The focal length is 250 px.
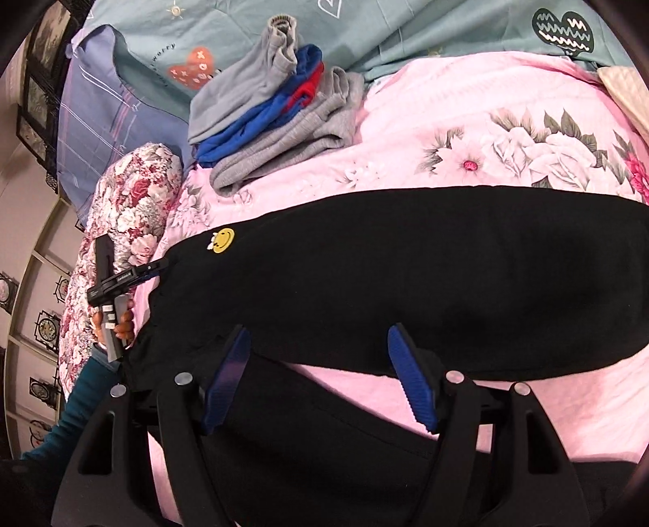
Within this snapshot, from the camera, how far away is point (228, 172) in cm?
33.4

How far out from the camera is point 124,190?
48.5 cm

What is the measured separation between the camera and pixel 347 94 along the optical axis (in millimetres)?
283

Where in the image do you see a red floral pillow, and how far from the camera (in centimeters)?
(134, 202), 48.9 centimeters

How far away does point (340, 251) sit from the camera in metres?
0.231

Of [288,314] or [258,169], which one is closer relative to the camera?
[288,314]

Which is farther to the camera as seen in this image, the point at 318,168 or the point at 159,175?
the point at 159,175

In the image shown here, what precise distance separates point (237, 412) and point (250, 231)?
21.9 centimetres

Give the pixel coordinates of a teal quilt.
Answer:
(405, 32)

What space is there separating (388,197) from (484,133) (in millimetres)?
139

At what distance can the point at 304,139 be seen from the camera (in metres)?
0.289

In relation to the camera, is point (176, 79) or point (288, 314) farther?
point (176, 79)

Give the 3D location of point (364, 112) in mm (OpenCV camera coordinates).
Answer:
(58, -206, 289)

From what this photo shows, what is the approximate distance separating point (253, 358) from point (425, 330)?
0.506 feet

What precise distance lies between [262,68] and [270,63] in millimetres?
35

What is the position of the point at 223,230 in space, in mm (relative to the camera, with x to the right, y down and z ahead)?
(-146, -51, 349)

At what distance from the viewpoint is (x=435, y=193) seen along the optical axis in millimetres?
203

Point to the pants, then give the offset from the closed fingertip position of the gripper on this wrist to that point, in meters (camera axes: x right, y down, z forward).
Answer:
(405, 276), offset (0.066, -0.027, 0.062)

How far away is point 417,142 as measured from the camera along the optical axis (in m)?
0.238

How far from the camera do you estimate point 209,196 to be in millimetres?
437
